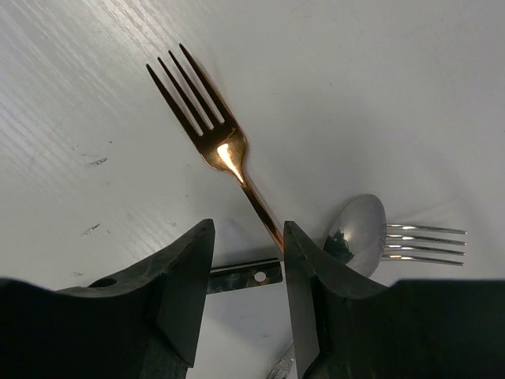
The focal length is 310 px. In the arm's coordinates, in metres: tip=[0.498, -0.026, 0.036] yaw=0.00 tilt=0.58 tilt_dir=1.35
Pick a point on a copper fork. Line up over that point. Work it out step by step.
Copper fork: pixel (222, 144)
Spot straight below the gripper: (243, 211)
Gap right in the image ≈ -0.010 m
Gap up in the image ≈ 0.037 m
Image right, in the arm's axes = (cos(yaw), sin(yaw)) = (cos(0.00), sin(0.00)) = (1.000, 0.000)
Image up, in the arm's axes = (-sin(yaw), cos(yaw)) = (0.000, 1.000)
Move = gap right × image right + gap up × image up = -0.010 × (1.000, 0.000) + 0.037 × (0.000, 1.000) = (-0.010, 0.037) m
Target = tip + move = (0.498, -0.026) + (-0.010, 0.037) = (0.488, 0.011) m
Distance to move = √((-0.010)² + 0.037²) = 0.038 m
Lined up before the move (within 0.02 m)? 0.038 ≥ 0.02, so no
